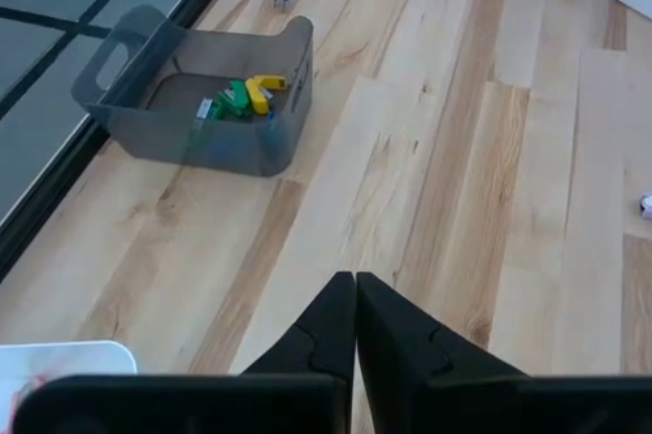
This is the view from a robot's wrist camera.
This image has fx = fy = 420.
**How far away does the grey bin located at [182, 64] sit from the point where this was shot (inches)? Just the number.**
18.7

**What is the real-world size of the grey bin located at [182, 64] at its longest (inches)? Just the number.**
8.3

